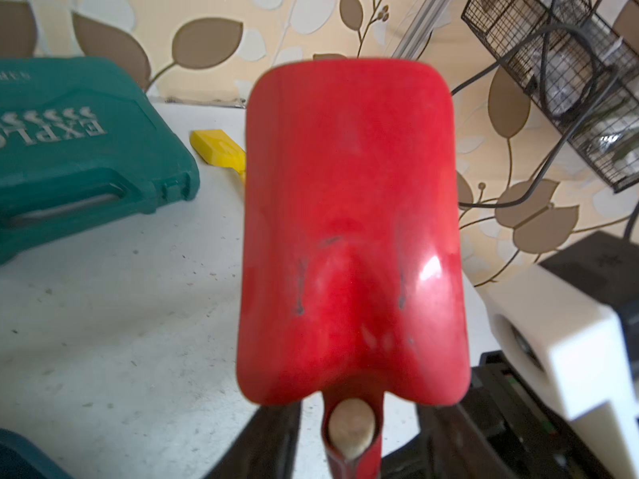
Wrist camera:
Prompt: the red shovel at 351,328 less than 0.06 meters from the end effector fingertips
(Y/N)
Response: Y

